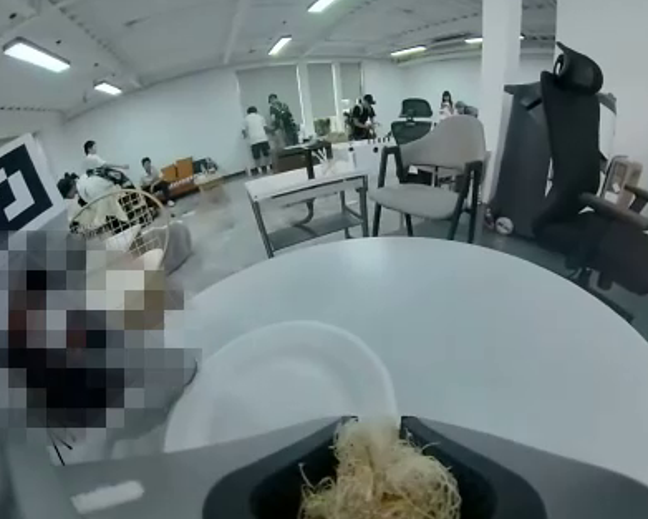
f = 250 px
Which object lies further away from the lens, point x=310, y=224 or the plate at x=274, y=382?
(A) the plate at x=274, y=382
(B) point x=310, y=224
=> (B)
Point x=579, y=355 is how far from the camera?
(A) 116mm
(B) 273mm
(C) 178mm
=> (A)
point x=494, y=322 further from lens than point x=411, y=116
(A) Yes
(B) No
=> (B)
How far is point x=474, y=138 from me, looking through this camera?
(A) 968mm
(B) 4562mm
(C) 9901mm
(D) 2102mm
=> (A)
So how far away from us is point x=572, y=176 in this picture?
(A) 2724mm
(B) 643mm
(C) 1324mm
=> (B)
